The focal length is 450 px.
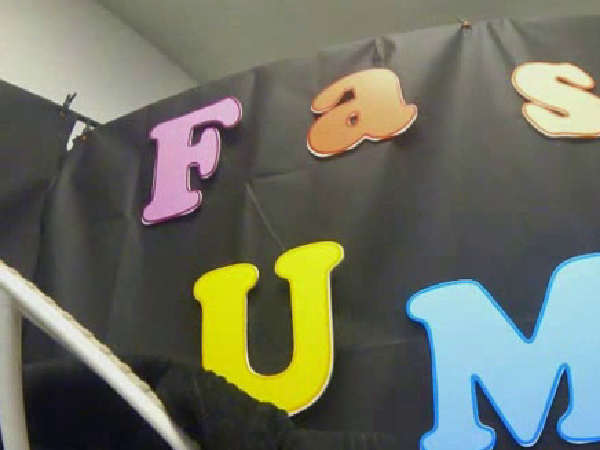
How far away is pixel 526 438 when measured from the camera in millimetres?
449

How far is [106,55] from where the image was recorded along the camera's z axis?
7.113ft

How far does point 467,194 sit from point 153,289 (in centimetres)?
62.2

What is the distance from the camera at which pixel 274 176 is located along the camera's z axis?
85.5 cm

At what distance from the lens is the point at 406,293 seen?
24.50 inches

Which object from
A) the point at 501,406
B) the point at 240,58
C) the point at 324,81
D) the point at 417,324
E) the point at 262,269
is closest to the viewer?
the point at 501,406

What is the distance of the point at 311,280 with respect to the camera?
2.311 ft

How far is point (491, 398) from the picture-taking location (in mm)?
495

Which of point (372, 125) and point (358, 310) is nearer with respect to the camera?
point (358, 310)

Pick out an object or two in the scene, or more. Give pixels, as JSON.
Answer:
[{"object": "tilted hanger", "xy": [7, 344]}]

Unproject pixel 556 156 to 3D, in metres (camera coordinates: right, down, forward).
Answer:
(0.404, -0.143, 0.621)

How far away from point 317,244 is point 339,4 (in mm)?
2002

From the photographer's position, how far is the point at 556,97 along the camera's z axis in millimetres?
675

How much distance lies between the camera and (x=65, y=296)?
91.3 centimetres

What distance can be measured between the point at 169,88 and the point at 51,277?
1935mm

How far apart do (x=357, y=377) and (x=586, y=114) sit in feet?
2.083

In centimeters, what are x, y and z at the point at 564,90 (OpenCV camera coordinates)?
(46.6, -30.6, 67.4)
